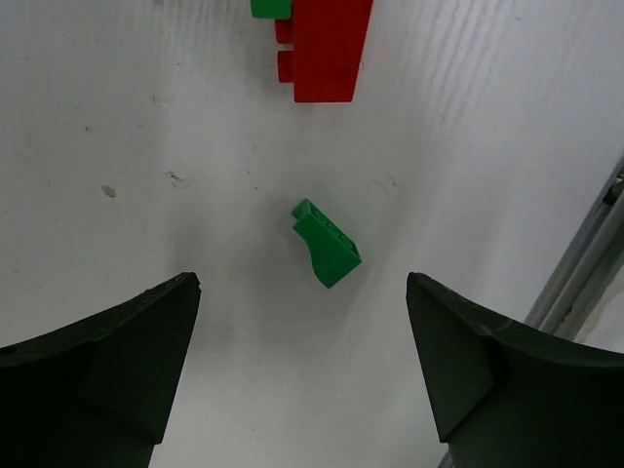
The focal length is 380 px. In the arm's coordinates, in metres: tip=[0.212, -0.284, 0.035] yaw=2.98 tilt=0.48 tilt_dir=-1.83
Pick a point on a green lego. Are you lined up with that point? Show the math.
Green lego: pixel (334, 253)
Going straight down, the gripper lands at: (298, 253)
Gap right in the picture: about 0.014 m
Gap up in the picture: about 0.006 m
Picture right, in the arm's axes = (cos(yaw), sin(yaw)) = (cos(2.98), sin(2.98)) = (-0.987, 0.161)
Picture up, in the arm's axes = (-sin(yaw), cos(yaw)) = (-0.161, -0.987)
Move = gap right * picture right + gap up * picture up = 0.014 * (-0.987, 0.161) + 0.006 * (-0.161, -0.987) = (-0.015, -0.004) m
Goal = tip + move = (0.212, -0.284) + (-0.015, -0.004) = (0.197, -0.288) m
Distance to move = sqrt((-0.015)^2 + (-0.004)^2) = 0.016 m
Lined up (within 0.02 m)? 0.016 < 0.02, so yes
